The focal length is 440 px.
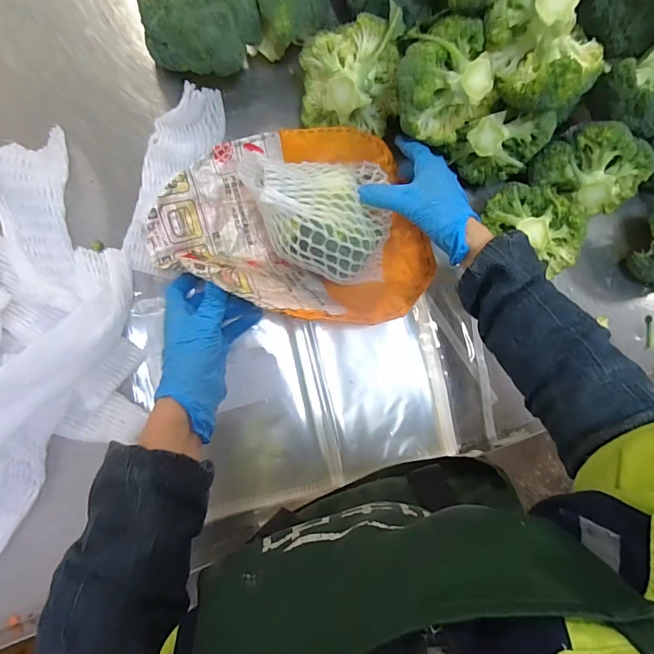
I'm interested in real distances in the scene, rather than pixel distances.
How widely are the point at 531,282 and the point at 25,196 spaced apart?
0.506 metres

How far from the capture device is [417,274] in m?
0.542

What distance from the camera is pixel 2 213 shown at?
1.590ft

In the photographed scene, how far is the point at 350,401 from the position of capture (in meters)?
0.542

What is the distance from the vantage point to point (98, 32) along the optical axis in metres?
0.545

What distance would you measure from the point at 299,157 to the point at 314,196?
0.107 metres

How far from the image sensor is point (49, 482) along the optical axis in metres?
0.513

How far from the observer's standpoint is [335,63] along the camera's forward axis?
498mm

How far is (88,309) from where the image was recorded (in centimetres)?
46.1

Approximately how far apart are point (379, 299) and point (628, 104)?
14.16 inches

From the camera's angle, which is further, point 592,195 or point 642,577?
point 592,195

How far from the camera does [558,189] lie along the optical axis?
55.3cm

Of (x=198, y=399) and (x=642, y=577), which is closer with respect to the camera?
(x=642, y=577)

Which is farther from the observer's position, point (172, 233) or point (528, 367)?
point (172, 233)

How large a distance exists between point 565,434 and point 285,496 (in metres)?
0.329

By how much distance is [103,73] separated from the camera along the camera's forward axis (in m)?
0.541

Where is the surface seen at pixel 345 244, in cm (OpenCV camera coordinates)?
(2.0, -8.3, 44.0)

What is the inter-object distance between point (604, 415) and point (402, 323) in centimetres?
26.4

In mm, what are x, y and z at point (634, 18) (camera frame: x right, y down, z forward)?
(337, -338, 459)

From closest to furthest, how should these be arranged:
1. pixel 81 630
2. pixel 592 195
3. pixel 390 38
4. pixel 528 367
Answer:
pixel 81 630 < pixel 528 367 < pixel 390 38 < pixel 592 195

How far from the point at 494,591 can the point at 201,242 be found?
441 millimetres

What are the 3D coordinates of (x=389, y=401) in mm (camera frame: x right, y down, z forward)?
(78, 91, 543)

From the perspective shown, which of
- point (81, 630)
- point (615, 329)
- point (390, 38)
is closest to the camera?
point (81, 630)
